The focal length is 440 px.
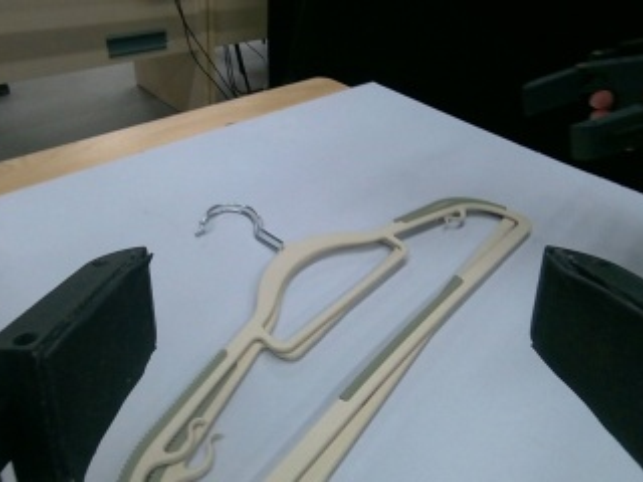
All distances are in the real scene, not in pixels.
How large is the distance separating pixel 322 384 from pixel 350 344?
3.8cm

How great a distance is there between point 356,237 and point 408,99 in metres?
0.356

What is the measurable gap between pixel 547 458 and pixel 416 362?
3.44 inches

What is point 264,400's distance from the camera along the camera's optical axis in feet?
0.839

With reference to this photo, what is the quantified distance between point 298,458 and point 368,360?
0.080 m

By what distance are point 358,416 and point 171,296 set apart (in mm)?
152

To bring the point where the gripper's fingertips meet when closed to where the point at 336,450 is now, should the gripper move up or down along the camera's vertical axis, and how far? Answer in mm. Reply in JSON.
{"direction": "down", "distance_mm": 107}

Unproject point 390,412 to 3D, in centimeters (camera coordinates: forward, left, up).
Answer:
(26.1, -4.1, -10.2)

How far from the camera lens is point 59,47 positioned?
1243 millimetres

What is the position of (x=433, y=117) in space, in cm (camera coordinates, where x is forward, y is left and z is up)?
(61.1, -15.3, 17.1)

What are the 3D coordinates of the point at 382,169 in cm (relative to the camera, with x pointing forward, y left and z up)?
(48.2, -6.6, 7.8)

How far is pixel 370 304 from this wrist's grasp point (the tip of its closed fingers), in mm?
219

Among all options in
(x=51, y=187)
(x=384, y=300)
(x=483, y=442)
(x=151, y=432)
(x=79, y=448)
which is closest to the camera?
(x=79, y=448)

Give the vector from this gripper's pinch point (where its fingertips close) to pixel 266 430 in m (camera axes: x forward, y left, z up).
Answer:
(0.128, 0.035, -0.099)

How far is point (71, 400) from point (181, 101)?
1.954 metres

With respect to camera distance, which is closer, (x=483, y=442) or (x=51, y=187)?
(x=483, y=442)

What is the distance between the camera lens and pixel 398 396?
0.885ft

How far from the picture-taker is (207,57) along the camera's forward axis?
1617mm

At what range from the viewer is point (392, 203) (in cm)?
43.4

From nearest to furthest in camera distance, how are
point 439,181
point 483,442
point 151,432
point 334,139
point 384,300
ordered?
point 151,432, point 483,442, point 384,300, point 439,181, point 334,139

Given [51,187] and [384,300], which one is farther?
[51,187]

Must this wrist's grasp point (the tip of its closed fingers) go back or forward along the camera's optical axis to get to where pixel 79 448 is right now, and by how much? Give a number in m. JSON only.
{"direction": "back", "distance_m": 0.049}

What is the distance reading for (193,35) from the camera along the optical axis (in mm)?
1528

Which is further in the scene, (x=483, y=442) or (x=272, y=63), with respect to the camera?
(x=272, y=63)

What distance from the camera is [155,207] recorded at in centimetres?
38.1

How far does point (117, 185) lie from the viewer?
400 mm

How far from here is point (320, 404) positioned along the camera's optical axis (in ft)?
0.849
